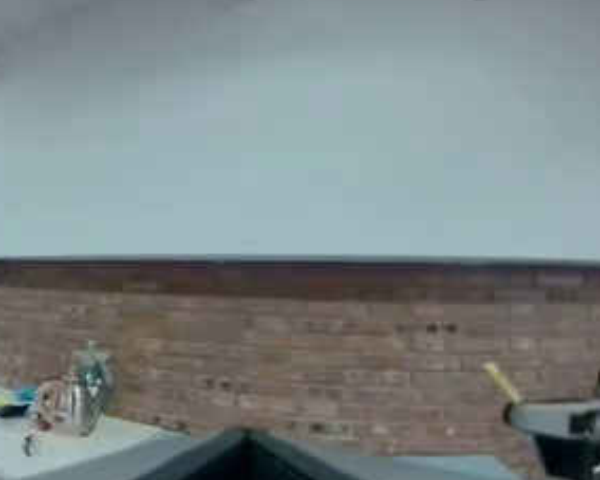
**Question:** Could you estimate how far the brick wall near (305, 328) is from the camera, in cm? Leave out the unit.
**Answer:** 107.2

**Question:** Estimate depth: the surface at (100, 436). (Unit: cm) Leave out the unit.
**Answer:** 79.8

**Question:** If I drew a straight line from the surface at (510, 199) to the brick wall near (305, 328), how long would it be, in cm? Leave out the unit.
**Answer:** 81.2

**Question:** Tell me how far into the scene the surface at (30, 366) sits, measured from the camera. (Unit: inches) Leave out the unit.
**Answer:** 42.8

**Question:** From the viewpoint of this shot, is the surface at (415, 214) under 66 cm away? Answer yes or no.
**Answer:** no

